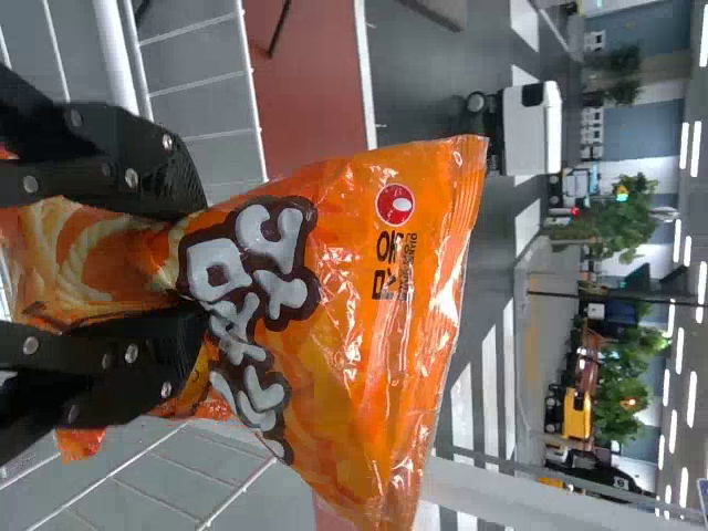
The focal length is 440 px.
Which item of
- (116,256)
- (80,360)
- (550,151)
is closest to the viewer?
(80,360)

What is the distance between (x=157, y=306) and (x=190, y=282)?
15 millimetres

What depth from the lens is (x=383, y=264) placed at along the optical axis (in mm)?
124

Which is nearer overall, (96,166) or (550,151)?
(96,166)

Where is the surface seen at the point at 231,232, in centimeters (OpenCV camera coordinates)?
(-3.5, -0.8, 12.2)

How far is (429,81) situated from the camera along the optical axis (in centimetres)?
293.5

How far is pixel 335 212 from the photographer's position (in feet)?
0.385

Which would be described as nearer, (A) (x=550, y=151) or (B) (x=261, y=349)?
(B) (x=261, y=349)

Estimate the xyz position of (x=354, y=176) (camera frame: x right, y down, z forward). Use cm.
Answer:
(-0.1, -2.4, 11.9)

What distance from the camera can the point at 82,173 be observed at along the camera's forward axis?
0.339 feet

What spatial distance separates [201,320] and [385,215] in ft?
0.205

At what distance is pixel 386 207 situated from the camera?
123 millimetres

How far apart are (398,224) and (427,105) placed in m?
3.052

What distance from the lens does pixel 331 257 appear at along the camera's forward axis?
11.7cm

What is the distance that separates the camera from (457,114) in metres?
3.375

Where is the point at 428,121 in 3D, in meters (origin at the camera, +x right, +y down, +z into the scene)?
(0.478, -0.975, 2.987)

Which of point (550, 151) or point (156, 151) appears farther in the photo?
point (550, 151)

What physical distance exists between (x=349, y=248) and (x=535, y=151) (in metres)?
3.594

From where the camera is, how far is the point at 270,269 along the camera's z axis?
120mm

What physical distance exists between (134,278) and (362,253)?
0.227 feet

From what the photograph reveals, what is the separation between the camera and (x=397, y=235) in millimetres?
125

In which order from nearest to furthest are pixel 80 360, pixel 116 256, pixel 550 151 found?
pixel 80 360 → pixel 116 256 → pixel 550 151

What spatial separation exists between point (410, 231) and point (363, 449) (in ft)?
0.204
